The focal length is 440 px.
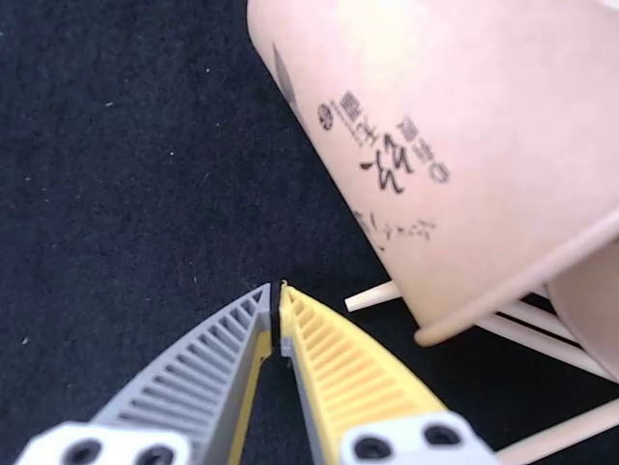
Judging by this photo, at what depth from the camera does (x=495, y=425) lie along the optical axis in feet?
0.424

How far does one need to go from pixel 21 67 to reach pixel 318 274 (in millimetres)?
110

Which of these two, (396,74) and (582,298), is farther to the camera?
(582,298)

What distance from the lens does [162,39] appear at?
13.5 cm

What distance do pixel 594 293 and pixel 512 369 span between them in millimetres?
32

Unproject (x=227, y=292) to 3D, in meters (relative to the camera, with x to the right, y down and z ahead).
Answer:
(-0.021, 0.019, 0.130)

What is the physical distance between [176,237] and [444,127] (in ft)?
0.278

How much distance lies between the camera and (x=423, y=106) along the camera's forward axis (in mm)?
79

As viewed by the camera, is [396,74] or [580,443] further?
[580,443]

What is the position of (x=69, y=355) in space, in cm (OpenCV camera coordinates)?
(-6.7, 3.7, 12.8)

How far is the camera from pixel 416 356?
0.130 metres

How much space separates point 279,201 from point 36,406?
0.302 ft

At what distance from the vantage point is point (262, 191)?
0.132m

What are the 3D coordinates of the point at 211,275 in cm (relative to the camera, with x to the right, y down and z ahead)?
(-2.6, 1.5, 13.0)

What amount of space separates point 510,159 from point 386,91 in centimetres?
2.6

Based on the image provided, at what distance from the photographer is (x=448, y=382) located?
0.426 feet

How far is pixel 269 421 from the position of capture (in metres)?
0.128

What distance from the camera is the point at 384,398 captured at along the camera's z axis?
8.1cm

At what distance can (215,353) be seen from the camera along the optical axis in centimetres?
9.5

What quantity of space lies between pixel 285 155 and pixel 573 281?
0.092 m
